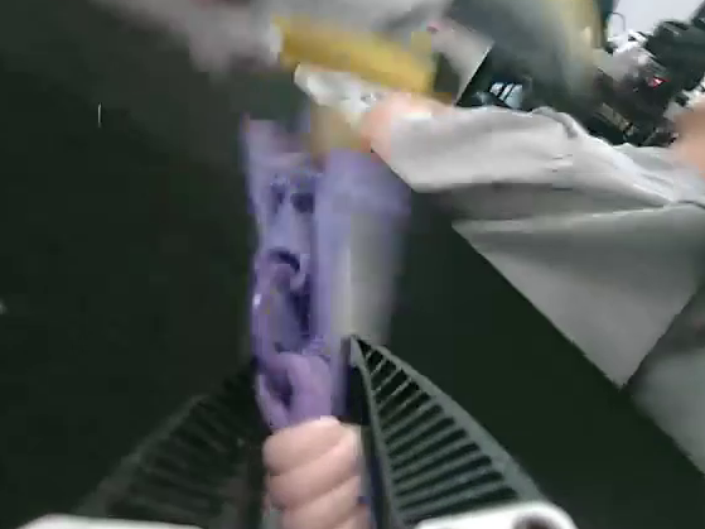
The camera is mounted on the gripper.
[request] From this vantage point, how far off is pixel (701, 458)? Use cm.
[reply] That's 50.8cm.
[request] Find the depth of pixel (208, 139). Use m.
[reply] Depth: 0.520m.
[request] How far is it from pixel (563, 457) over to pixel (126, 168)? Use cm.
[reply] Straight line: 38.4cm.
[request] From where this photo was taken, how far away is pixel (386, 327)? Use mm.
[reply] About 426mm.
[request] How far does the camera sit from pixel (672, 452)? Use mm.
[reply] Maybe 467mm.
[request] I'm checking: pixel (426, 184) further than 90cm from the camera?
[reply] No.
